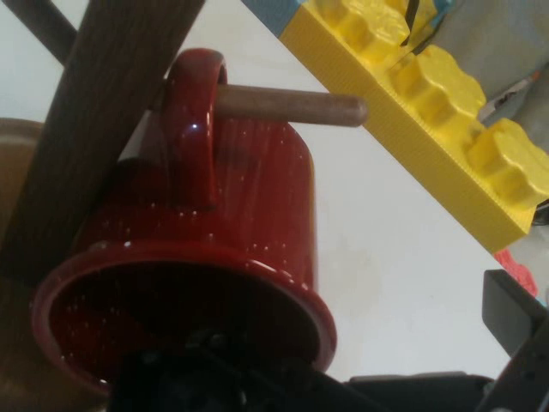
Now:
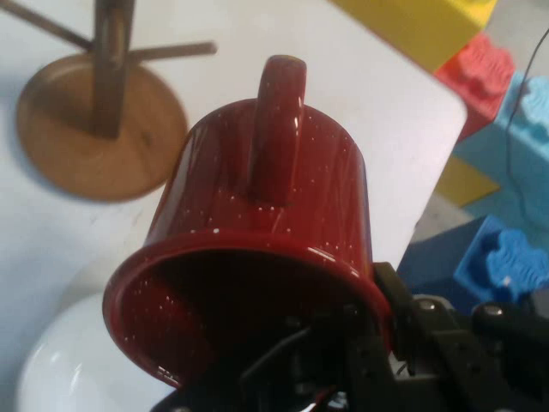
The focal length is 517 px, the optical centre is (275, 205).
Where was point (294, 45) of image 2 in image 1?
[349, 197]
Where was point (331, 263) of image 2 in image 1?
moved
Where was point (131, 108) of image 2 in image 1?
hidden
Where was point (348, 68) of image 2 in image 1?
[418, 245]
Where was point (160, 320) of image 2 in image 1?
moved
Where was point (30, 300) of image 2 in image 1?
out of view
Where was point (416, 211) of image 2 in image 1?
out of view
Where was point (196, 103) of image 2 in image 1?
hidden
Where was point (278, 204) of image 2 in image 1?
moved
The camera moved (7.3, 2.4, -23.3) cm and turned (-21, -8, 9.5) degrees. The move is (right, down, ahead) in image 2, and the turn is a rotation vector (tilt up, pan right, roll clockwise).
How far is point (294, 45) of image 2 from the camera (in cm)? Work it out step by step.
In image 1: (349, 197)
Lens distortion: small
With the camera's turn undone = (349, 197) rotated by (21, 8, -9.5) degrees = (415, -26)
Disparity in x = 415 − 294 = 121 px
Pixels from centre = 415 − 275 = 140 px
Depth = (focal length × move right − pixels from centre × move ahead) ÷ disparity = (517 × 7.3 − 140 × (-23.3)) ÷ 121 = (3774.1 − (-3262)) ÷ 121 = 7036.1 ÷ 121 = 58.1 cm
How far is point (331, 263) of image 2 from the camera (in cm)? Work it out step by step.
In image 1: it moved, so can't triangulate
Estimated depth ≈ 13.8 cm
